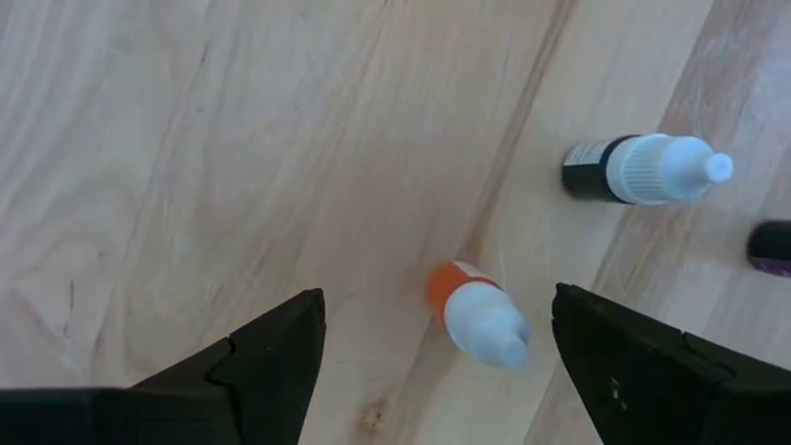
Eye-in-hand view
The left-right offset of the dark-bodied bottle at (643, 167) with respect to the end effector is 5.1 centimeters right.
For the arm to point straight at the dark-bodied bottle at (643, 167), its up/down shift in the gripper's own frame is 3.6 centimeters up.
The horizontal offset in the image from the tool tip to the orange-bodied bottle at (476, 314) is 0.9 centimeters right.
